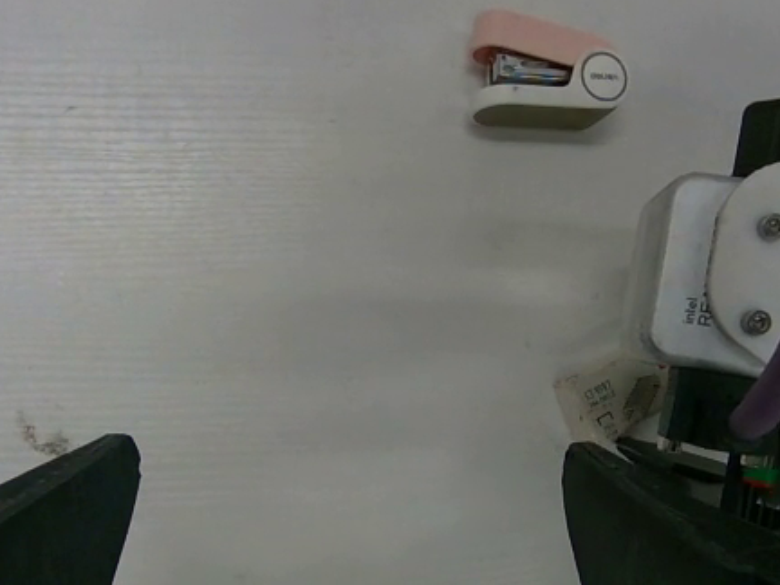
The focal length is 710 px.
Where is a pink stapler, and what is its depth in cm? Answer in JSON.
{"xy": [557, 76], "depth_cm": 28.9}
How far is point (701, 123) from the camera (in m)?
0.33
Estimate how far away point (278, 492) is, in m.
0.28
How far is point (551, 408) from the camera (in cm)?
30.8
